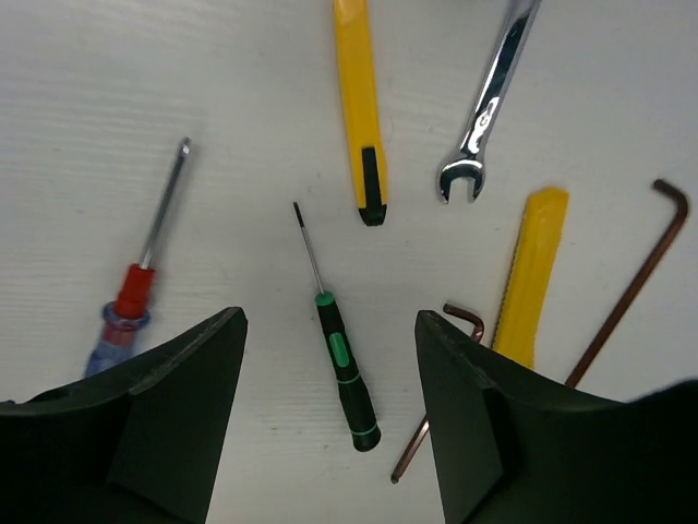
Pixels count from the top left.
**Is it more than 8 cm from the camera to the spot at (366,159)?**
yes

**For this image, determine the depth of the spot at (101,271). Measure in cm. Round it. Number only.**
19

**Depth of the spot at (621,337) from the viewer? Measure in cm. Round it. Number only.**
28

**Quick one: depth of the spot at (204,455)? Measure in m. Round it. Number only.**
0.11

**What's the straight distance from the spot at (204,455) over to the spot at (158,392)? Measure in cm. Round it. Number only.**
4

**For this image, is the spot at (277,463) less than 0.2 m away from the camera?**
no

